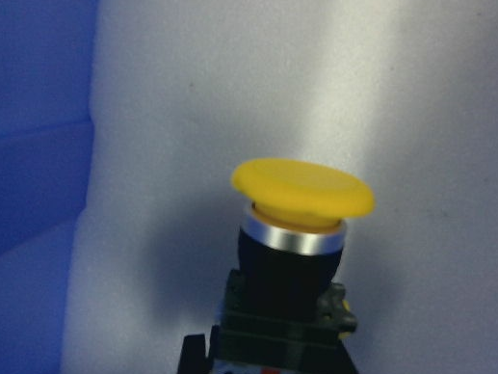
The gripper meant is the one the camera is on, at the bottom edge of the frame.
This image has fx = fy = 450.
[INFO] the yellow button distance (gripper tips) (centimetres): 7
